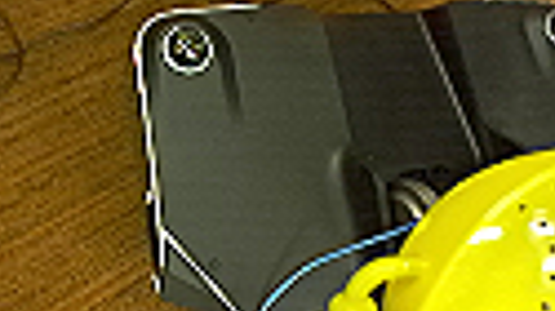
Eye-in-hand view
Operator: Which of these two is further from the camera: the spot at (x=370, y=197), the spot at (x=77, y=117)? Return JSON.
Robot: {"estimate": "spot at (x=77, y=117)"}
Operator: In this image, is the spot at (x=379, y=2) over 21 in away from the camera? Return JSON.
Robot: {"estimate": true}
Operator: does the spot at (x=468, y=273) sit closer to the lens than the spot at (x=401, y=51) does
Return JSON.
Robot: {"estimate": true}
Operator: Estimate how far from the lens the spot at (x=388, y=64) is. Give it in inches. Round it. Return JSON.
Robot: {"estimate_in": 21}
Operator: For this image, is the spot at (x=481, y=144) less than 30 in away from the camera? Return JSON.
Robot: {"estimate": true}
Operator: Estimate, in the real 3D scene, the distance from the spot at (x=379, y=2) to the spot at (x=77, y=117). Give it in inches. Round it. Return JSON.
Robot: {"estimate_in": 25}
